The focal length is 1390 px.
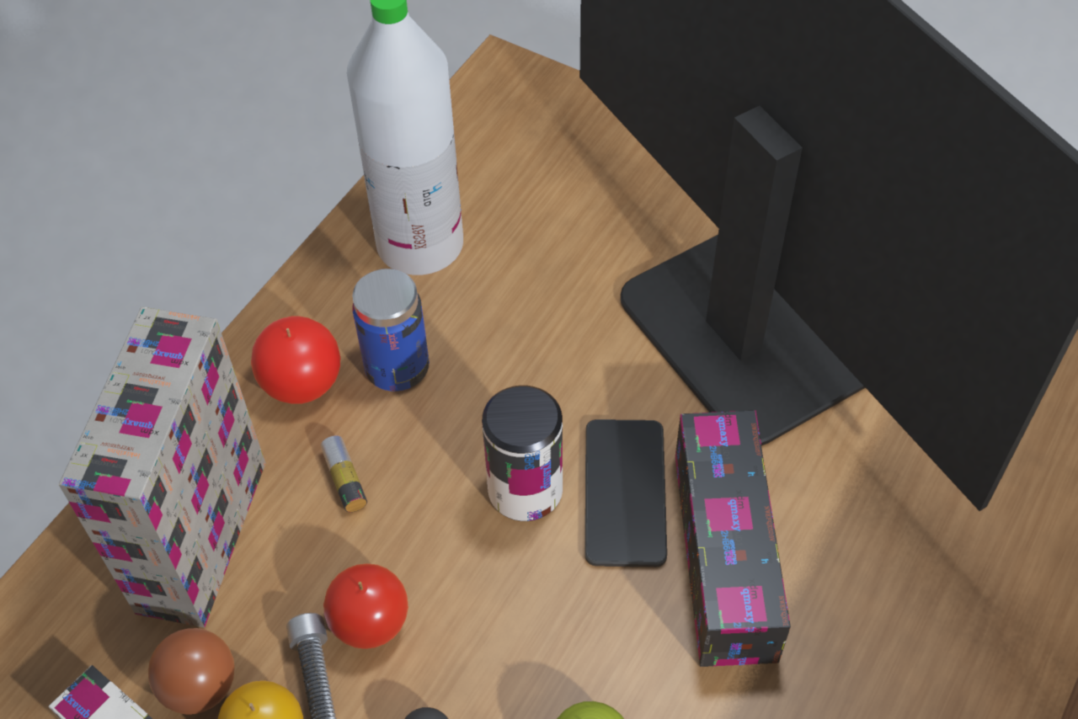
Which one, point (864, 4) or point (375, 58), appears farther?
point (375, 58)

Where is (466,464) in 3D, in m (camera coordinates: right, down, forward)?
(-0.065, 0.094, 1.247)

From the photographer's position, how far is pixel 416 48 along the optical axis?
3.841 feet

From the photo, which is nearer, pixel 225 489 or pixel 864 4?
pixel 864 4

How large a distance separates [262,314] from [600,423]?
0.35m

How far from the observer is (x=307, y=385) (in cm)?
124.1

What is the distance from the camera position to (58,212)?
224.7 centimetres

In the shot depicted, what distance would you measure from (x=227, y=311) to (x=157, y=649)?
1092mm

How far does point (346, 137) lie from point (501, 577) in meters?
1.31

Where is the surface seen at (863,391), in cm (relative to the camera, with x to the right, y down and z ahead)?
(30.1, 2.9, 128.6)

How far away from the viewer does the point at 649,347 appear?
1.32m

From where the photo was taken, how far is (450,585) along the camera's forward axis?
3.865 feet

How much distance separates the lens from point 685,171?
4.196 feet

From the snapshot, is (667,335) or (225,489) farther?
(667,335)

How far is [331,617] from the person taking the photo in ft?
3.65

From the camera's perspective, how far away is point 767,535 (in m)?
1.12

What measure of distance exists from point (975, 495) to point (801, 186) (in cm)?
28.0
